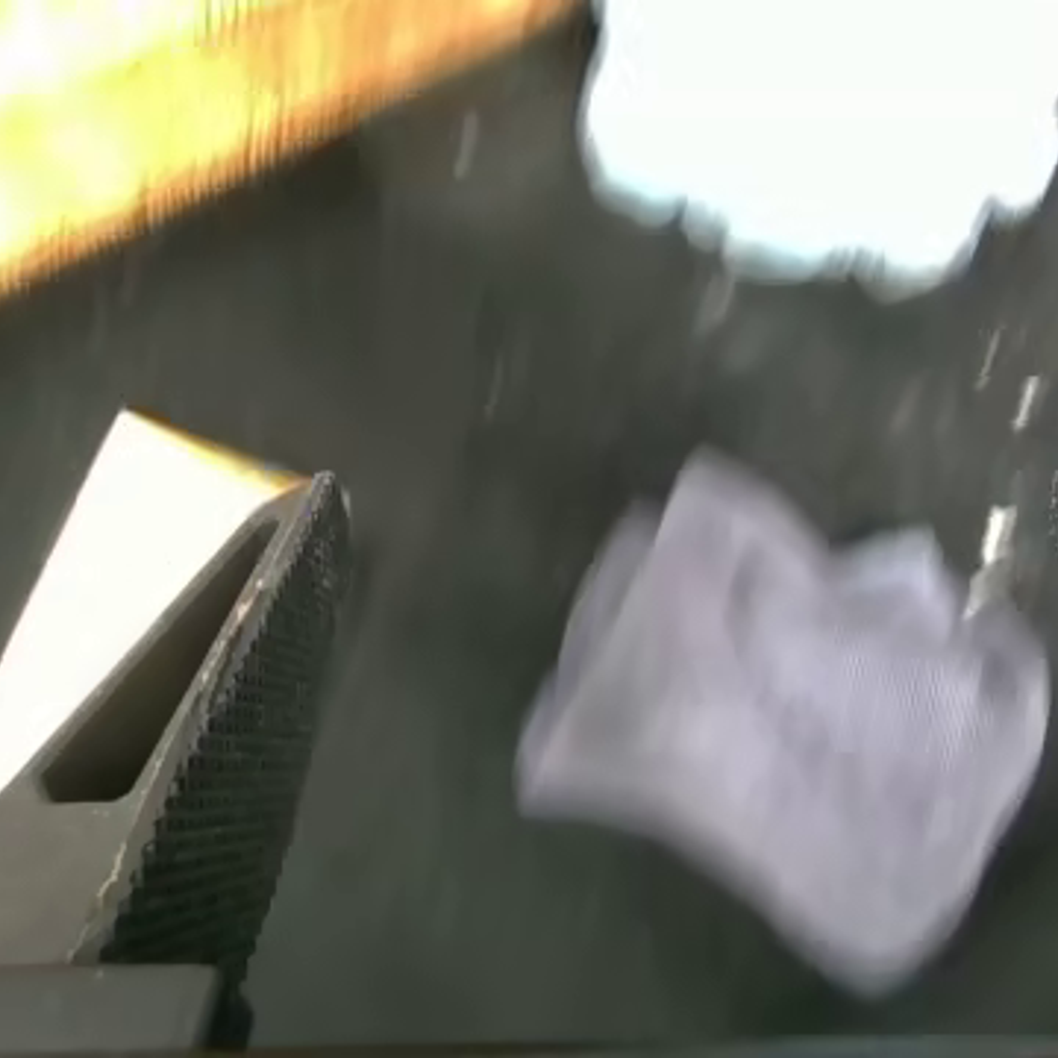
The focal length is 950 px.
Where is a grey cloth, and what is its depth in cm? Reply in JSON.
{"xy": [789, 721], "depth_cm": 22.3}
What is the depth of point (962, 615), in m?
0.272
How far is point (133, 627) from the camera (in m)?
0.227
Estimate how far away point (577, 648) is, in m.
0.232
